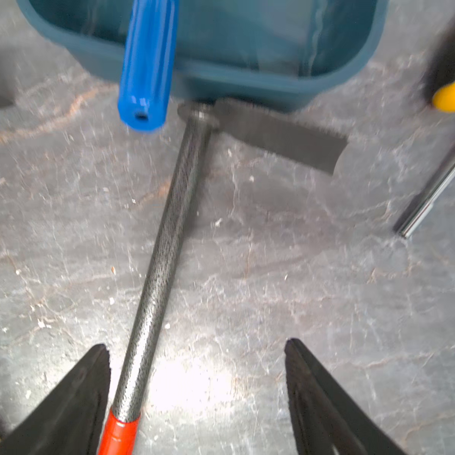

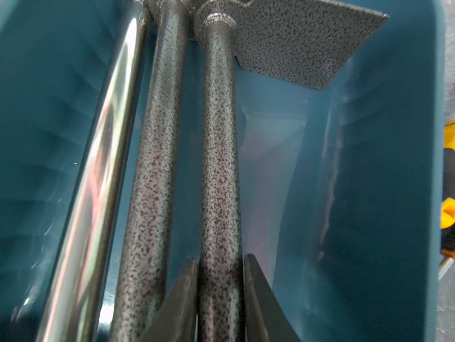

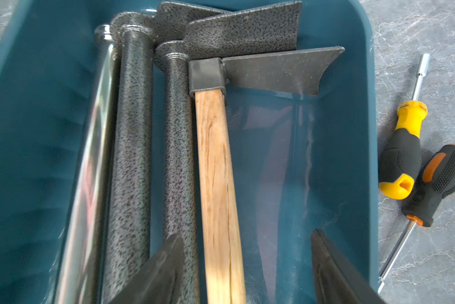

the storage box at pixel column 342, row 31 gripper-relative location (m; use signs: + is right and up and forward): [0.087, 0.092, 0.141]
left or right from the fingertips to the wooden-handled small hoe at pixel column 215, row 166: left
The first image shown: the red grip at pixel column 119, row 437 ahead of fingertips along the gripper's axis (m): 0.041
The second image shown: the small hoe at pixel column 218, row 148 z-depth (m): 0.108
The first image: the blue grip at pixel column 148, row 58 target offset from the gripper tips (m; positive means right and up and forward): [-0.025, 0.099, 0.088]
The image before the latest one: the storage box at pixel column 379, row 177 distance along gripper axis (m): 0.058
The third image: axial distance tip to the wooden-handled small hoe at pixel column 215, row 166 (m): 0.057
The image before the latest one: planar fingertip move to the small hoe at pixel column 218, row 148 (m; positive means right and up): [-0.002, 0.048]
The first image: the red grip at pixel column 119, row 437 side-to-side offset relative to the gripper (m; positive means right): -0.058
